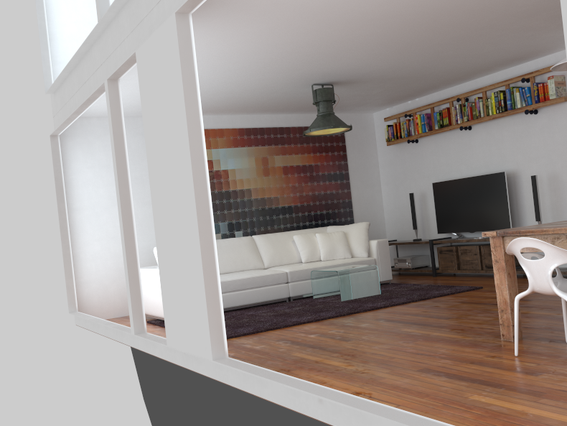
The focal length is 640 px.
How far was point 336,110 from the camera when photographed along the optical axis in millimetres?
9474

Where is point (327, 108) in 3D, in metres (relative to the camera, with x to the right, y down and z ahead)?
(0.51, -1.21, 7.39)

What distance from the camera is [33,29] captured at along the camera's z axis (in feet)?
28.5

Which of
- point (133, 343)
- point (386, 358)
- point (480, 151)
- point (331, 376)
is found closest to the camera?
point (331, 376)

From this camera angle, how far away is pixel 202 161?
382cm

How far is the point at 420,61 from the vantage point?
6.92 metres

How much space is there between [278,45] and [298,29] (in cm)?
44

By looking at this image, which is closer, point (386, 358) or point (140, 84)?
point (386, 358)

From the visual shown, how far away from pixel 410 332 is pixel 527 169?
3.69m

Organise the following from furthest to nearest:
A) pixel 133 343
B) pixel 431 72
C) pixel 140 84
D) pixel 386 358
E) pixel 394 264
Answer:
pixel 394 264 → pixel 431 72 → pixel 133 343 → pixel 140 84 → pixel 386 358

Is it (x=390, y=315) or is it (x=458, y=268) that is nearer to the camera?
(x=390, y=315)

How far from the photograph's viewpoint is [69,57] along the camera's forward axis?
775 centimetres

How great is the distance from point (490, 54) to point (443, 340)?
3765mm

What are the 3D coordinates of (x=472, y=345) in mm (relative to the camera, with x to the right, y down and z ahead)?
(1252, 876, 4257)

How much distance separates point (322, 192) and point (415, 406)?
6.54 metres

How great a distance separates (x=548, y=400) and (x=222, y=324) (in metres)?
1.81

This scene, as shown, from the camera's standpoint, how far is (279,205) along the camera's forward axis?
9093 mm

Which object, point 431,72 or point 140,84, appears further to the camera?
point 431,72

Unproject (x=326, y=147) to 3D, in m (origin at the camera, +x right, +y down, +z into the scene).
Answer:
(0.64, -0.98, 9.57)

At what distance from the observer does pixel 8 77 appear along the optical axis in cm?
858

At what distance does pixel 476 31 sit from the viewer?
19.6 ft

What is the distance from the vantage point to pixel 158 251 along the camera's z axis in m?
4.44

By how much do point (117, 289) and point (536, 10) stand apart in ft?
18.0
